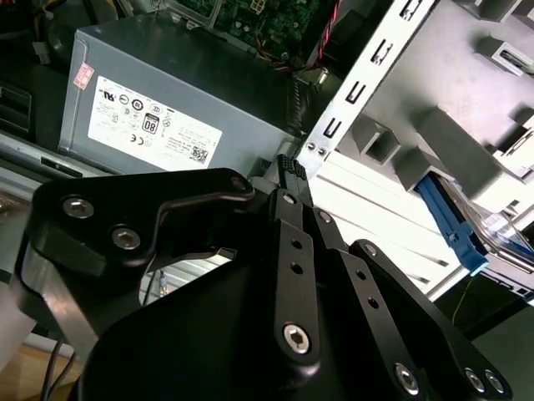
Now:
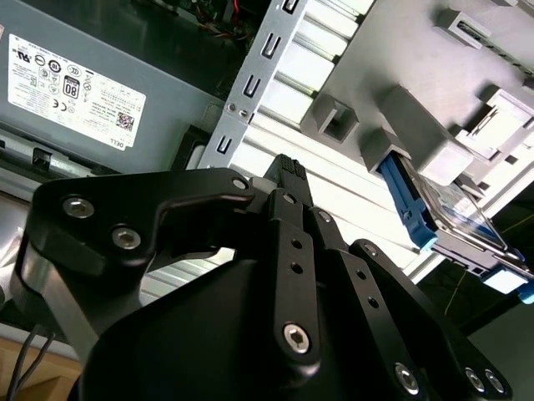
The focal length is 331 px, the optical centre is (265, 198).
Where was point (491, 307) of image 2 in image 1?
[498, 310]
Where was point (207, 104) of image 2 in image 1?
[280, 141]
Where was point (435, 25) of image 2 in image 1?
[475, 51]
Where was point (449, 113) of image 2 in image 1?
[484, 134]
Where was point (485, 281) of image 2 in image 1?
[529, 302]
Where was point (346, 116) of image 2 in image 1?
[385, 137]
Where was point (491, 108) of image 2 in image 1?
[526, 130]
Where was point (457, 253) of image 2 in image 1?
[504, 275]
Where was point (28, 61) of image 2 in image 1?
[113, 100]
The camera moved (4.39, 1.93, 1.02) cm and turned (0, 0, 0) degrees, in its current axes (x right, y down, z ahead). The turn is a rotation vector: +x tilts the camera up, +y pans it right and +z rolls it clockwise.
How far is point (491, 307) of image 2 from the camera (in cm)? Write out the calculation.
In image 1: (498, 310)
Lens distortion: small
Corrected for the turn = (498, 310) rotated by (0, 0, 0) degrees = (498, 310)
Disparity in x = 498 − 491 = 7 px, too small to triangulate
Estimated depth ≈ 167.4 cm
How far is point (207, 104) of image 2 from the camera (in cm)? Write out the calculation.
In image 1: (280, 141)
Lens distortion: small
Corrected for the turn = (280, 141) rotated by (0, 0, 0) degrees = (280, 141)
Disparity in x = 280 − 207 = 73 px
Pixels from centre = 280 − 265 = 15 px
Depth = (focal length × move right − pixels from centre × move ahead) ÷ disparity = (331 × 4.39 − 15 × 1.02) ÷ 73 = (1453.09 − 15.3) ÷ 73 = 1437.79 ÷ 73 = 19.7 cm
